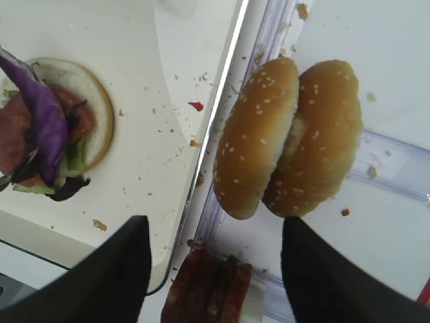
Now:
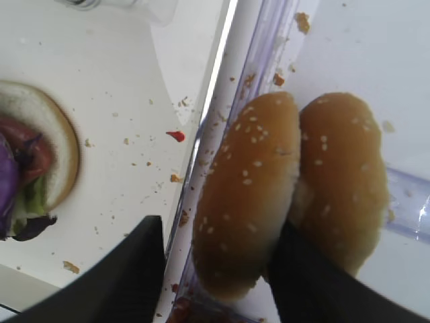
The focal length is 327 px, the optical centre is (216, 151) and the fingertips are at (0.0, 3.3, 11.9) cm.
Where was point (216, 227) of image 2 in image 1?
[235, 146]
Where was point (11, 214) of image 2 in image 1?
[59, 165]
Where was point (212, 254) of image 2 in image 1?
[233, 166]
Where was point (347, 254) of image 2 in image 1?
[330, 165]
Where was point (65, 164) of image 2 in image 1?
[103, 128]
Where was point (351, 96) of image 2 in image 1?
[338, 60]
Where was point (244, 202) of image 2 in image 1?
[258, 124]
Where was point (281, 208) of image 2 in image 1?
[284, 128]
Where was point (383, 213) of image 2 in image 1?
[359, 136]
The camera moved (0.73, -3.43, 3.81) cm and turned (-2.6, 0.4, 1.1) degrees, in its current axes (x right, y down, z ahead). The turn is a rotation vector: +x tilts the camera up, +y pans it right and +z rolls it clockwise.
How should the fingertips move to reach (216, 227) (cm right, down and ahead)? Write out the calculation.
Match in image 1: (235, 146)
Lens distortion: small
With the camera's turn undone = (235, 146) rotated by (2.6, -0.4, -1.1) degrees = (232, 131)
Parallax in y = 131 − 227 = -96 px
Pixels from centre = 131 − 151 = -20 px
Depth = (focal length × move down − pixels from centre × move ahead) / parallax = (327 × (-3.43) − (-20) × 3.81) / (-96) = (-1121.61 − (-76.2)) / (-96) = -1045.41 / (-96) = 10.9 cm
Right of the camera = (x − centre x) × depth / focal length = (216 − 216) × 10.9 / 327 = 0.0 cm
Down from the camera = (y − centre y) × depth / focal length = (227 − 151) × 10.9 / 327 = 2.5 cm
Offset = (right, down, depth) − fingertips = (0.0, 2.5, 10.9) − (0.0, 3.3, 11.9) = (0.0, -0.8, -1.0) cm
Would the fingertips close on that exact spot? maybe
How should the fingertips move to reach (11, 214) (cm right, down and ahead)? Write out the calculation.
Match in image 1: (59, 165)
Lens distortion: small
With the camera's turn undone = (59, 165) rotated by (2.6, -0.4, -1.1) degrees = (57, 153)
Parallax in y = 153 − 214 = -61 px
Pixels from centre = 153 − 151 = 2 px
Depth = (focal length × move down − pixels from centre × move ahead) / parallax = (327 × (-3.43) − 2 × 3.81) / (-61) = (-1121.61 − 7.62) / (-61) = -1129.23 / (-61) = 18.5 cm
Right of the camera = (x − centre x) × depth / focal length = (11 − 216) × 18.5 / 327 = -11.6 cm
Down from the camera = (y − centre y) × depth / focal length = (214 − 151) × 18.5 / 327 = 3.6 cm
Offset = (right, down, depth) − fingertips = (-11.6, 3.6, 18.5) − (0.0, 3.3, 11.9) = (-11.6, 0.3, 6.6) cm
Would the fingertips close on that exact spot? no
